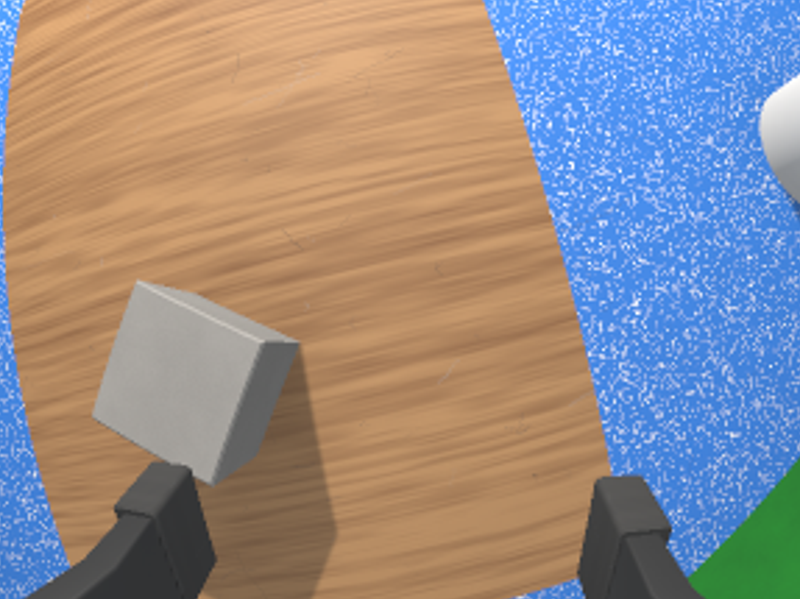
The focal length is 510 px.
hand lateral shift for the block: 70mm left
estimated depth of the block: 149mm
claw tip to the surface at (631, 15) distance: 260mm
